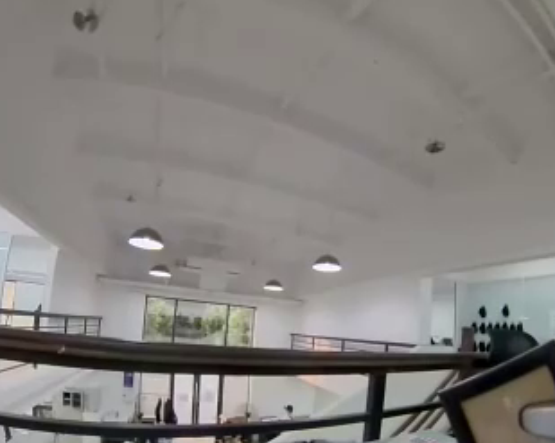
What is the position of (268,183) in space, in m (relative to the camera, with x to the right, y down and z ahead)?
(-0.150, -0.632, 4.668)

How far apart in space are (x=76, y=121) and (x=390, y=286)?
227.98 inches

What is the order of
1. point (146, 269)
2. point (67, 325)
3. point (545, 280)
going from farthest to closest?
point (146, 269), point (67, 325), point (545, 280)

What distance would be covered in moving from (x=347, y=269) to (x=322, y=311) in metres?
1.24

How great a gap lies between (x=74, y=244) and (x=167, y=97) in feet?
10.71

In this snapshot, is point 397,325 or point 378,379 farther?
point 397,325

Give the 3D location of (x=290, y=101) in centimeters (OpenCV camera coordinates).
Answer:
(13.6, -145.5, 332.3)

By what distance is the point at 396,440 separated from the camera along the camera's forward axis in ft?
1.69

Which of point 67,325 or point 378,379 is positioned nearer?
point 378,379

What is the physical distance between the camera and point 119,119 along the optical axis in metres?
3.46

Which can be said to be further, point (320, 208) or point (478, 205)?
point (320, 208)

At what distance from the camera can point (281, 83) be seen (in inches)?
122.84

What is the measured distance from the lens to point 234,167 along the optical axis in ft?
14.45

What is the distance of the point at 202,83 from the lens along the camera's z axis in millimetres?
3158

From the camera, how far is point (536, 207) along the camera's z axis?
106.62 inches

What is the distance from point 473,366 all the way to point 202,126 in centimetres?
386.5

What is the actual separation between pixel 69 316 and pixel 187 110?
4.18 m

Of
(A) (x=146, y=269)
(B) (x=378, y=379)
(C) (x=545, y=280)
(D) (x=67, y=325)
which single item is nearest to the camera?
(B) (x=378, y=379)

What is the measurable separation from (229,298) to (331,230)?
3.09 metres

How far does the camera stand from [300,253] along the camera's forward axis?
21.380 feet

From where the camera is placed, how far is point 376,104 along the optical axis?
124.17 inches

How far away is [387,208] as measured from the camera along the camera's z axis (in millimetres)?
4948

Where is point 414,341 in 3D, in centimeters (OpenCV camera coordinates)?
(240.0, 198.1, 400.4)
